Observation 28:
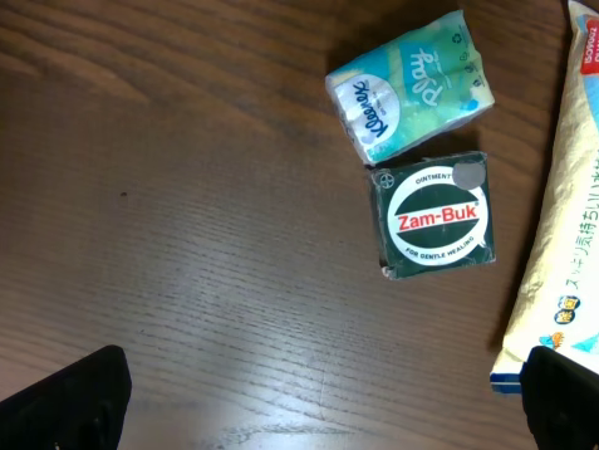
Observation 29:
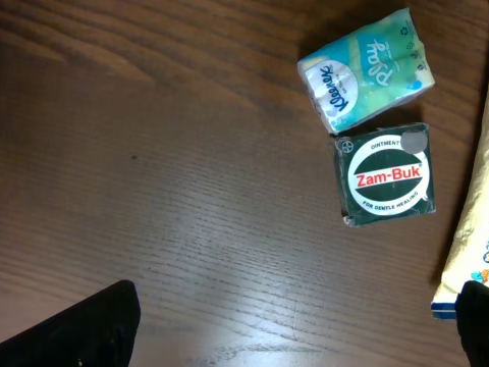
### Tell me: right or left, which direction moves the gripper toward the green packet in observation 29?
right

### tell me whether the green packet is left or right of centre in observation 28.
right

